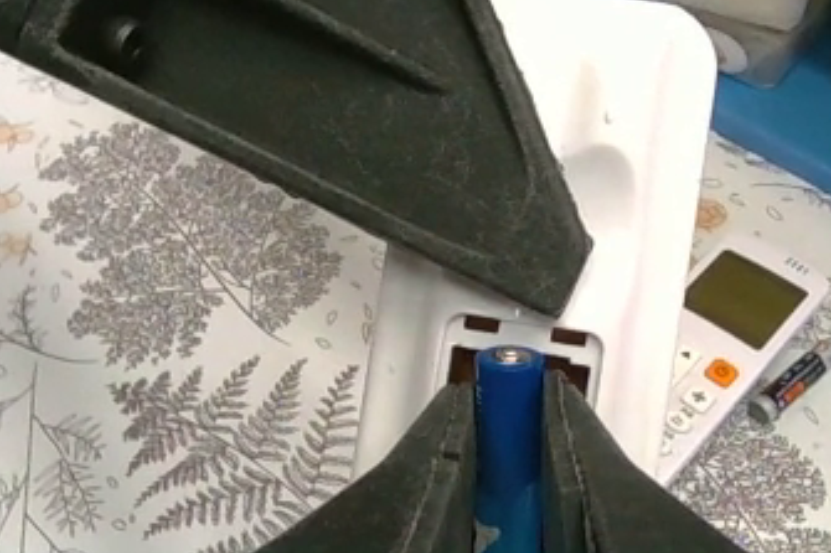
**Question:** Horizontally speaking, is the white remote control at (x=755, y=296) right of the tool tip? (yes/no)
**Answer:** Yes.

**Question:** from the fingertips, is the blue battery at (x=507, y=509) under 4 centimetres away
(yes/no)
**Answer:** Yes.

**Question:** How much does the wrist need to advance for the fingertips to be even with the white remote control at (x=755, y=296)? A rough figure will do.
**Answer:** 6 inches.

